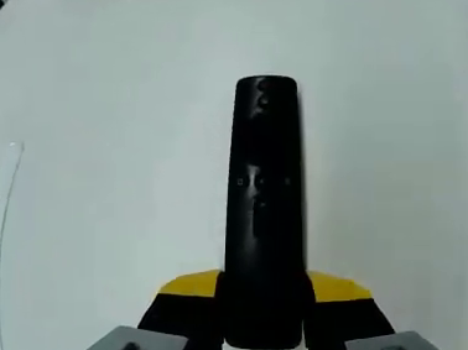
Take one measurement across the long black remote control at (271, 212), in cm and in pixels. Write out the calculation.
Actual size ≈ 3.6 cm
Opposite edges: (227, 215), (302, 210)
Apparent size = √((302 − 227)² + (215 − 210)²) = 75 px
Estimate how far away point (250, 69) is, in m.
0.18
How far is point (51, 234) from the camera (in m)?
0.13
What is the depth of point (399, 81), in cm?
17.2
